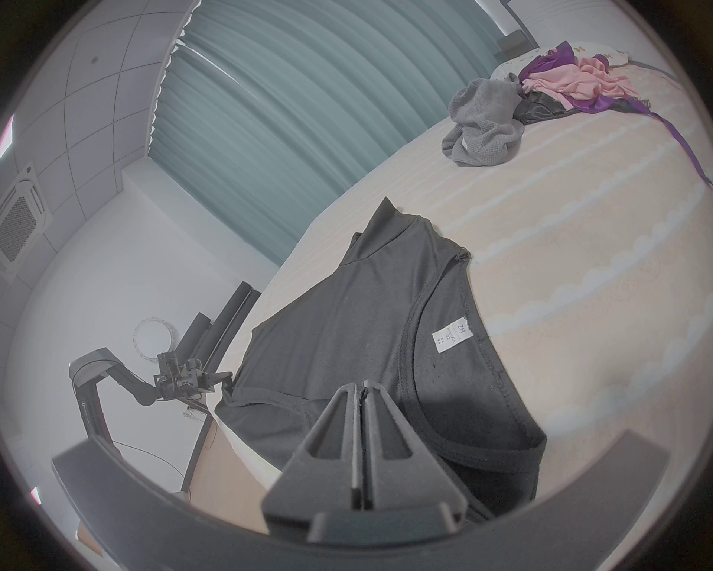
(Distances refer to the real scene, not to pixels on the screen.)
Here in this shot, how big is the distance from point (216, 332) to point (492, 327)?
2436 millimetres

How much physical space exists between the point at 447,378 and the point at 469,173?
32.9cm

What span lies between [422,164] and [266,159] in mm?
1710

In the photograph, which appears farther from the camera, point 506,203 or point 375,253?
point 375,253

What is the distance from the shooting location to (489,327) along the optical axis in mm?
128

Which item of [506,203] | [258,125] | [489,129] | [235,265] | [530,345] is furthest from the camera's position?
[235,265]

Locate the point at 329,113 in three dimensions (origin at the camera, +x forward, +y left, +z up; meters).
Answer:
(1.154, 0.202, 1.307)

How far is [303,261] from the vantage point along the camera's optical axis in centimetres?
74.8

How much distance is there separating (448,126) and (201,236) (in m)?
2.702

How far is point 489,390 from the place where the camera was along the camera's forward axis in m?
0.100

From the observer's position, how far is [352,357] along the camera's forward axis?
0.207m

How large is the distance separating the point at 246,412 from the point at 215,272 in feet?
7.808

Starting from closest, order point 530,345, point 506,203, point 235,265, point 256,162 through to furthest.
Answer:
1. point 530,345
2. point 506,203
3. point 256,162
4. point 235,265

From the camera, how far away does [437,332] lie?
15.7cm

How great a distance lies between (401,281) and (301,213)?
6.494ft

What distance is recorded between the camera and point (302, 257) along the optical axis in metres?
0.806

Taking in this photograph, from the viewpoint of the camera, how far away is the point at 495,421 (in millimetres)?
84

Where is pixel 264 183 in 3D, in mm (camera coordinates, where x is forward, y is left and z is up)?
(1743, 956, 1057)

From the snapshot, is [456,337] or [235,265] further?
[235,265]

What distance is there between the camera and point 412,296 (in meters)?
0.200

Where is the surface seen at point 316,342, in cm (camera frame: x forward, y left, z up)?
(28.1, 6.0, -8.6)

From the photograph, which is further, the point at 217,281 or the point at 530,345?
the point at 217,281

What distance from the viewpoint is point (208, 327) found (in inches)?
71.13
